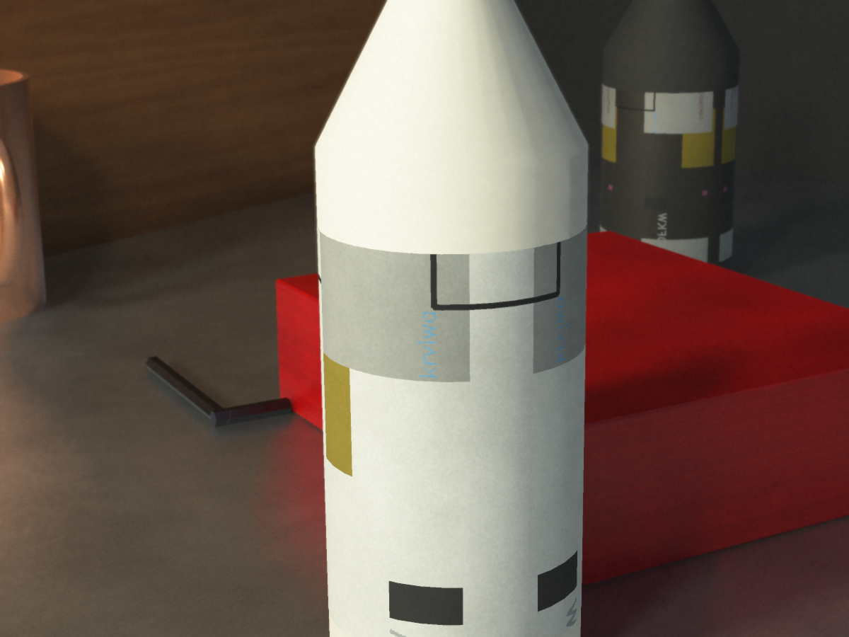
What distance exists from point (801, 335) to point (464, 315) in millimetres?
206

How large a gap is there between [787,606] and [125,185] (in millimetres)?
562

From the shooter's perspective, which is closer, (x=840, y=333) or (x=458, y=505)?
(x=458, y=505)

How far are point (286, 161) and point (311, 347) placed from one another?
43.7 cm

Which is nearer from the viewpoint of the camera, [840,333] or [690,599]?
[690,599]

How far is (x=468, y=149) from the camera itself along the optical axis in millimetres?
384

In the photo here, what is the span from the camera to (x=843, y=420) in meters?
0.530

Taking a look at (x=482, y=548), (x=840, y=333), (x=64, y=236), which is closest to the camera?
(x=482, y=548)

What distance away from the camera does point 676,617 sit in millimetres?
473

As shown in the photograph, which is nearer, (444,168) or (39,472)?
(444,168)

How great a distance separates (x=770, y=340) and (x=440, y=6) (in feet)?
0.704

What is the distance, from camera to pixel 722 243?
2.644ft

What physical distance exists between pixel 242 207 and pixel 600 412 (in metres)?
0.563

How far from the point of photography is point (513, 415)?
15.86 inches

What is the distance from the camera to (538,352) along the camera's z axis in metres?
0.402

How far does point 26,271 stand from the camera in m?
0.781

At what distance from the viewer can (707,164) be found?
0.787 meters

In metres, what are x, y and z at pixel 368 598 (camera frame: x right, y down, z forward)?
(-0.014, 0.071, 0.422)

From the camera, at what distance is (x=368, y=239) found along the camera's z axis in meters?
0.395

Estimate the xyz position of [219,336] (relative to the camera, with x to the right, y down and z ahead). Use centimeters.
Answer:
(-9.2, 0.8, 74.8)

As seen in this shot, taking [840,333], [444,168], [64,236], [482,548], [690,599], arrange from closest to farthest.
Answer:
[444,168], [482,548], [690,599], [840,333], [64,236]

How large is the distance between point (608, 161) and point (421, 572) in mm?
426

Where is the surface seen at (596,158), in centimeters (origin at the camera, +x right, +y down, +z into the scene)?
(11.8, -11.0, 115.1)
